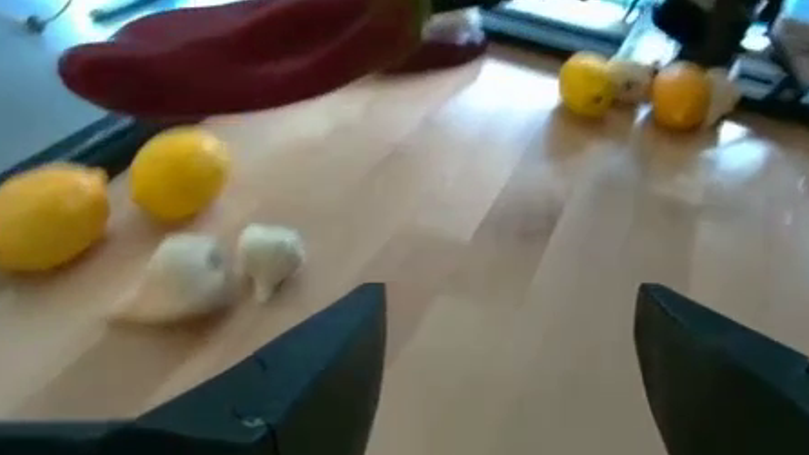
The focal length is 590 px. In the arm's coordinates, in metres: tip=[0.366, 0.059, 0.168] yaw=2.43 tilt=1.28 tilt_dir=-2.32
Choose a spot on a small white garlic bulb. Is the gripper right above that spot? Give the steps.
Small white garlic bulb: at (271, 254)
Spot straight below the gripper: below the image
Error right in the image ≈ -0.101 m
Error up in the image ≈ 0.171 m
Image right, in the arm's axes = (cos(yaw), sin(yaw)) = (cos(2.43), sin(2.43)) = (-0.757, 0.653)
Image up, in the arm's axes = (-sin(yaw), cos(yaw)) = (-0.653, -0.757)
Move = error right × image right + error up × image up = -0.101 × (-0.757, 0.653) + 0.171 × (-0.653, -0.757) = (-0.035, -0.195) m
New position = tip + move = (0.366, 0.059) + (-0.035, -0.195) = (0.331, -0.136) m
Distance to move = √((-0.035)² + (-0.195)²) = 0.198 m
Lined up (within 0.02 m)? 0.198 ≥ 0.02, so no
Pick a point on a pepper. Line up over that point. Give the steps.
Pepper: at (256, 55)
Spot straight below the gripper: below the image
Error right in the image ≈ -0.076 m
Error up in the image ≈ 0.106 m
Image right, in the arm's axes = (cos(yaw), sin(yaw)) = (cos(2.43), sin(2.43)) = (-0.757, 0.653)
Image up, in the arm's axes = (-sin(yaw), cos(yaw)) = (-0.653, -0.757)
Move = error right × image right + error up × image up = -0.076 × (-0.757, 0.653) + 0.106 × (-0.653, -0.757) = (-0.012, -0.130) m
New position = tip + move = (0.366, 0.059) + (-0.012, -0.130) = (0.354, -0.071) m
Distance to move = √((-0.012)² + (-0.130)²) = 0.131 m
Lined up to begin with (within 0.02 m)? 0.131 ≥ 0.02, so no
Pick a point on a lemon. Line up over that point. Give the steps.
Lemon: at (46, 211)
Spot straight below the gripper: below the image
Error right in the image ≈ -0.221 m
Error up in the image ≈ 0.175 m
Image right, in the arm's axes = (cos(yaw), sin(yaw)) = (cos(2.43), sin(2.43)) = (-0.757, 0.653)
Image up, in the arm's axes = (-sin(yaw), cos(yaw)) = (-0.653, -0.757)
Move = error right × image right + error up × image up = -0.221 × (-0.757, 0.653) + 0.175 × (-0.653, -0.757) = (0.053, -0.277) m
New position = tip + move = (0.366, 0.059) + (0.053, -0.277) = (0.419, -0.218) m
Distance to move = √(0.053² + (-0.277)²) = 0.282 m
Lined up to begin with (within 0.02 m)? 0.282 ≥ 0.02, so no
